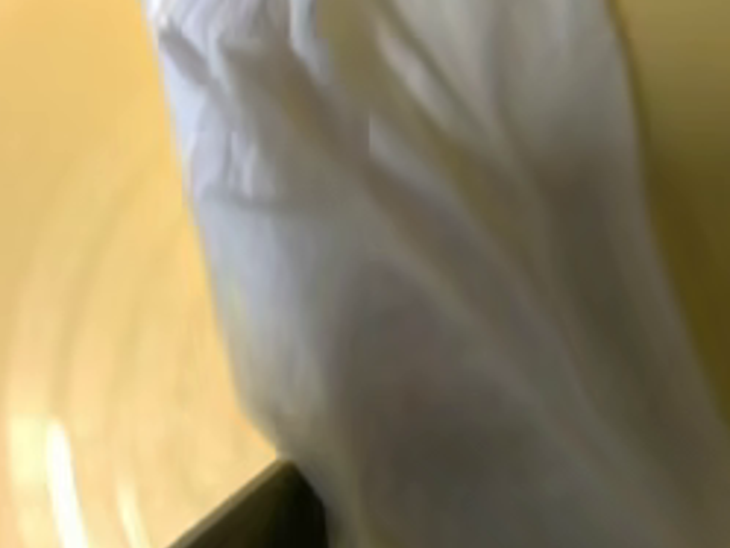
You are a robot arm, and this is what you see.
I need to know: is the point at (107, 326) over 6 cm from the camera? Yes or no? yes
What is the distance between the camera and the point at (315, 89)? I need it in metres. It's about 0.103 m away.
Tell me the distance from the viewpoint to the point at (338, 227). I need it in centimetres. Looks like 10.5 cm.
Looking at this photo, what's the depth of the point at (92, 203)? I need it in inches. 4.5 in.
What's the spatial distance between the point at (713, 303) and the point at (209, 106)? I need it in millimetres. They're about 62 mm apart.
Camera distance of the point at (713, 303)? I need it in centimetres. I'd estimate 11.0 cm.
